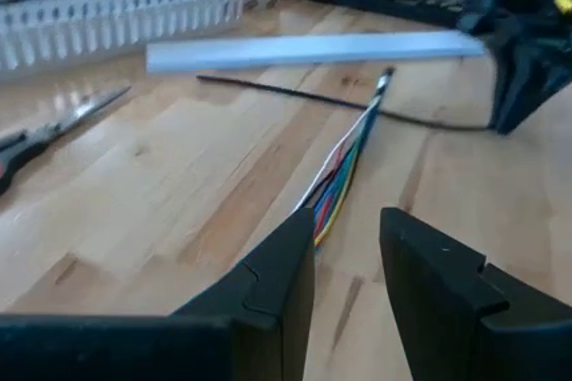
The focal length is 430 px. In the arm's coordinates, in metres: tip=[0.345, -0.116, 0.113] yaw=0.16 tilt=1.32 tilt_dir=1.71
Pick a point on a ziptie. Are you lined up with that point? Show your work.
Ziptie: at (276, 88)
Going straight down, the gripper lands: below the picture
Offset right in the picture ≈ -0.029 m
Offset up in the picture ≈ 0.293 m
Picture right, in the arm's axes = (cos(yaw), sin(yaw)) = (cos(0.16), sin(0.16)) = (0.987, 0.159)
Picture up, in the arm's axes = (-sin(yaw), cos(yaw)) = (-0.159, 0.987)
Move = offset right × picture right + offset up × picture up = -0.029 × (0.987, 0.159) + 0.293 × (-0.159, 0.987) = (-0.075, 0.285) m
Goal = tip + move = (0.345, -0.116) + (-0.075, 0.285) = (0.270, 0.169) m
Distance to move = √((-0.075)² + 0.285²) = 0.295 m
Lined up (within 0.02 m)? 0.295 ≥ 0.02, so no
